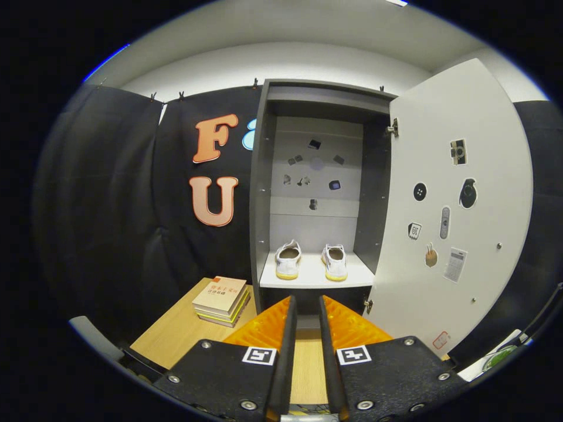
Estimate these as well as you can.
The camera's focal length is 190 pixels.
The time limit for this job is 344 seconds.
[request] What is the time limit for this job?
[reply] The time limit is 344 seconds.
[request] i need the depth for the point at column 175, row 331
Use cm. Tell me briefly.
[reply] About 51 cm.
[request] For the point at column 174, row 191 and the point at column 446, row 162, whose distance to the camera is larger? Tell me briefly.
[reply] the point at column 174, row 191
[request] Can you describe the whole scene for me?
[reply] A gripper with black and orange fingers faces a grey cabinet whose white door is swung open to the right, with a pair of white shoes on the shelf inside. Stickers decorate the door and the back of the cabinet. Black curtains hang around it, with large orange letters on the left and some books on a wooden surface below.
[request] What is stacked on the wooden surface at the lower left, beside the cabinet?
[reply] It is a small stack of books.
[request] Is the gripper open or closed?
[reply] Slightly open.
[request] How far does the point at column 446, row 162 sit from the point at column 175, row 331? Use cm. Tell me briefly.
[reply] Around 98 cm, point to point.
